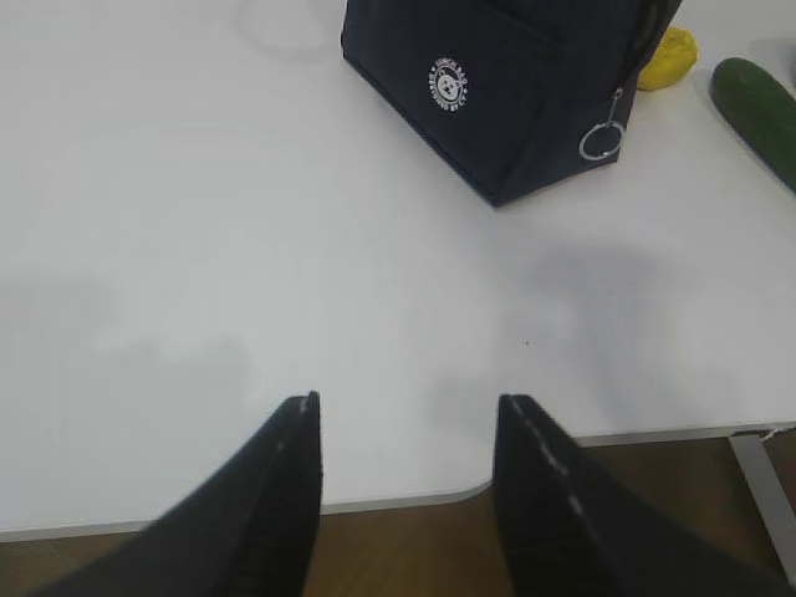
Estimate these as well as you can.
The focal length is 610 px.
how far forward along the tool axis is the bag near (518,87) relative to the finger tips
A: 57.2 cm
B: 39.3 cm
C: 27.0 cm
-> C
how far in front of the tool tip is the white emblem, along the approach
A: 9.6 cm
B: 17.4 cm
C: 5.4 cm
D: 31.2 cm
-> D
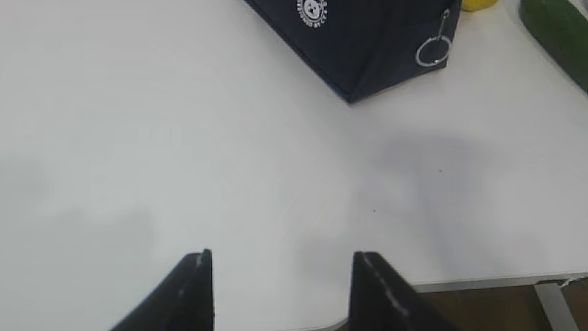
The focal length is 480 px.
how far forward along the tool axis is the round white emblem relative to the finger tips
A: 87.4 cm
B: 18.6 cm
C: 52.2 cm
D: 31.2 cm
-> D
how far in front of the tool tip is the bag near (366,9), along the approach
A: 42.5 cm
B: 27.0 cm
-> B
